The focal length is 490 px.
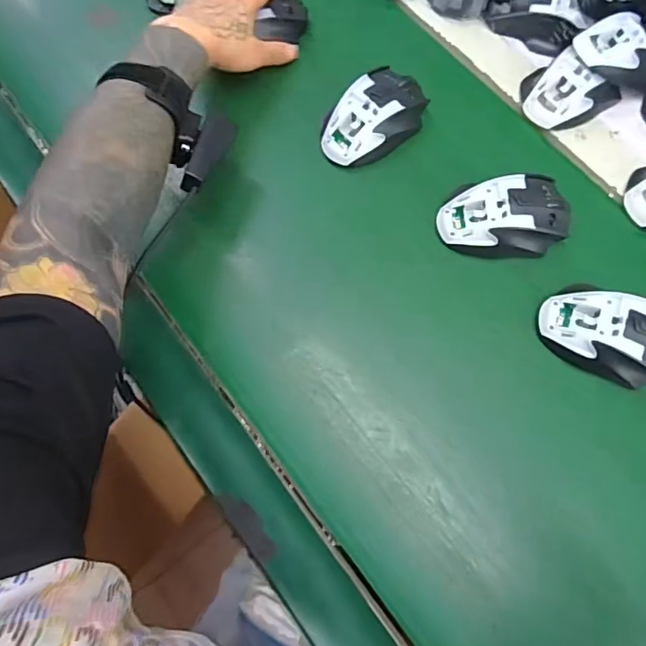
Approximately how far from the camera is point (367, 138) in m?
0.470

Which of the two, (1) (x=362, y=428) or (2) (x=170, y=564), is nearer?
(1) (x=362, y=428)

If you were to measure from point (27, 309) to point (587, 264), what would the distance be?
44.5 cm

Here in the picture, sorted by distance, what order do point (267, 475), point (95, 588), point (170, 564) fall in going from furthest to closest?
1. point (170, 564)
2. point (267, 475)
3. point (95, 588)

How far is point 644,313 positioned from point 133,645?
417mm

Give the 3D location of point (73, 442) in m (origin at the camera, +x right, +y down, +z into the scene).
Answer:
(-0.115, 0.055, 0.224)

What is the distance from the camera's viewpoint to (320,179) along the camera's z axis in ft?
1.610

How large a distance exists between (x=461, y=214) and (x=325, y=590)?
342mm

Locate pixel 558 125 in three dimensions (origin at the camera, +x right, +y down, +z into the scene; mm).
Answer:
(233, -196, 486)

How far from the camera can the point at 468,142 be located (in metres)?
0.492

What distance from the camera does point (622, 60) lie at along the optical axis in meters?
0.460

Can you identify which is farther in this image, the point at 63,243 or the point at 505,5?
the point at 505,5

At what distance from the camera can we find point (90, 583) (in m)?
0.186

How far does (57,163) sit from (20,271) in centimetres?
8.3

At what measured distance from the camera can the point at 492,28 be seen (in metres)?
0.528

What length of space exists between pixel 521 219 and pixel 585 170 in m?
0.110

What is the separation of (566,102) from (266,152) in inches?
11.73

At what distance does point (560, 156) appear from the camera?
482 mm

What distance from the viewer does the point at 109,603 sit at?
0.192 meters

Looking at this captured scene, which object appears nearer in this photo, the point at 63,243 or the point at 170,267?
the point at 63,243

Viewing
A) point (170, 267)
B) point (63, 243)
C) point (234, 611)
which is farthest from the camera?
point (234, 611)

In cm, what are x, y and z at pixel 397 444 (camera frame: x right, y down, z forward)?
(6.2, 10.2, 41.1)

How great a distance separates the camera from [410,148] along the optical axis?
1.621ft
